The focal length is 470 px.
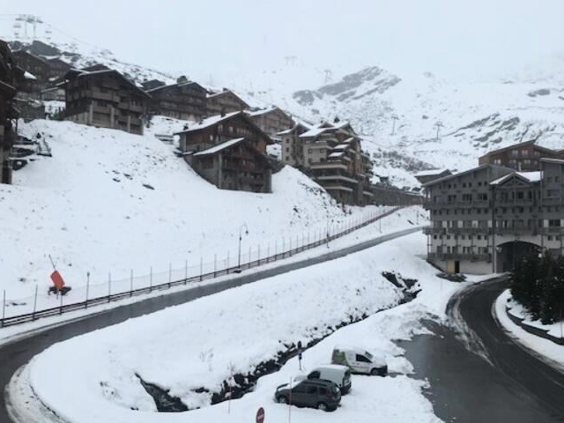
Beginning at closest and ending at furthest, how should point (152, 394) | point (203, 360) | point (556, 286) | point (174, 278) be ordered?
point (152, 394) < point (203, 360) < point (556, 286) < point (174, 278)

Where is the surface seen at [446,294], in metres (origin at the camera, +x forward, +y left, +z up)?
(57.98, -20.68, -10.47)

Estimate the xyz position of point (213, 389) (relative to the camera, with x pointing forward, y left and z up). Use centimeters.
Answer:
(2722, 390, -1027)

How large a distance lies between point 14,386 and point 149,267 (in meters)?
29.6

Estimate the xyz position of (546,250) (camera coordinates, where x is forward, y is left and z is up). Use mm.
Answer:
(47578, -27626, -4095)

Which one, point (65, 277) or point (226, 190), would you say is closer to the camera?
point (65, 277)

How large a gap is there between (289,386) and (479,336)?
75.4 ft

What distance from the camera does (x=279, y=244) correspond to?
71108 mm

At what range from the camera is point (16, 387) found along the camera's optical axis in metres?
22.7

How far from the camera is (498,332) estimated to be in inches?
1622

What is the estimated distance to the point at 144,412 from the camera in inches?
824

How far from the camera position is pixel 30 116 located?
79.3m

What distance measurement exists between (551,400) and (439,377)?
6281 mm

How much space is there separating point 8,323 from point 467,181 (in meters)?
65.4

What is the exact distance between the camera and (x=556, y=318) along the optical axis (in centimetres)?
3994

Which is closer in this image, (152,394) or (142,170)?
(152,394)

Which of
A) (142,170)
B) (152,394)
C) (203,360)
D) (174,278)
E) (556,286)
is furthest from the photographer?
(142,170)

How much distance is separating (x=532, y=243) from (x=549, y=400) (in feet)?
166

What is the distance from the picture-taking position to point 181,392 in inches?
1021

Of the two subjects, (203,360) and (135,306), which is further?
(135,306)

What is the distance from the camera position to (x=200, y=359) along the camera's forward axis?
3001cm

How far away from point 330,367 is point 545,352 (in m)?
20.1

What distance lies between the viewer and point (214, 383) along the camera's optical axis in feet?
90.8
